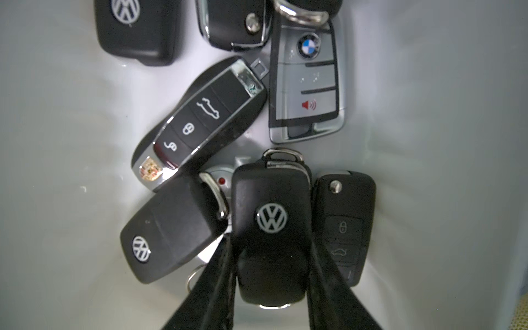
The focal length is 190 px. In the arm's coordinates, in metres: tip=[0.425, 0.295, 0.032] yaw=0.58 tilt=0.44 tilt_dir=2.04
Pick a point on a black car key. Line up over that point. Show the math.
Black car key: pixel (271, 225)
Where the gripper would land: (266, 269)
Offset right in the picture ≈ 0.001 m
Offset up in the picture ≈ 0.025 m
Picture right, in the arm's axes = (cos(yaw), sin(yaw)) = (cos(0.58), sin(0.58)) = (0.836, 0.548)
Picture up, in the arm's axes = (-sin(yaw), cos(yaw)) = (-0.548, 0.836)
Move = offset right × picture right + offset up × picture up = 0.001 × (0.836, 0.548) + 0.025 × (-0.548, 0.836) = (-0.013, 0.021) m
Target = tip + move = (0.425, 0.295) + (-0.013, 0.021) = (0.412, 0.316) m
Distance to move = √((-0.013)² + 0.021²) = 0.025 m
Lined up already (within 0.02 m)? 0.025 ≥ 0.02, so no
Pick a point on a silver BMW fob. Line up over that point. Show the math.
Silver BMW fob: pixel (307, 82)
Where the gripper would land: (266, 269)
Offset right in the picture ≈ 0.021 m
Offset up in the picture ≈ 0.090 m
Picture right, in the arm's axes = (cos(yaw), sin(yaw)) = (cos(0.58), sin(0.58)) = (0.836, 0.548)
Picture up, in the arm's axes = (-sin(yaw), cos(yaw)) = (-0.548, 0.836)
Move = offset right × picture right + offset up × picture up = 0.021 × (0.836, 0.548) + 0.090 × (-0.548, 0.836) = (-0.032, 0.087) m
Target = tip + move = (0.425, 0.295) + (-0.032, 0.087) = (0.393, 0.382) m
Distance to move = √((-0.032)² + 0.087²) = 0.093 m
Lined up already (within 0.02 m)? 0.093 ≥ 0.02, so no
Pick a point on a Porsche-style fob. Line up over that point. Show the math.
Porsche-style fob: pixel (199, 123)
Where the gripper would land: (266, 269)
Offset right in the picture ≈ -0.034 m
Offset up in the picture ≈ 0.069 m
Picture right, in the arm's axes = (cos(yaw), sin(yaw)) = (cos(0.58), sin(0.58)) = (0.836, 0.548)
Picture up, in the arm's axes = (-sin(yaw), cos(yaw)) = (-0.548, 0.836)
Move = offset right × picture right + offset up × picture up = -0.034 × (0.836, 0.548) + 0.069 × (-0.548, 0.836) = (-0.066, 0.039) m
Target = tip + move = (0.425, 0.295) + (-0.066, 0.039) = (0.359, 0.334) m
Distance to move = √((-0.066)² + 0.039²) = 0.077 m
Lined up already (within 0.02 m)? 0.077 ≥ 0.02, so no
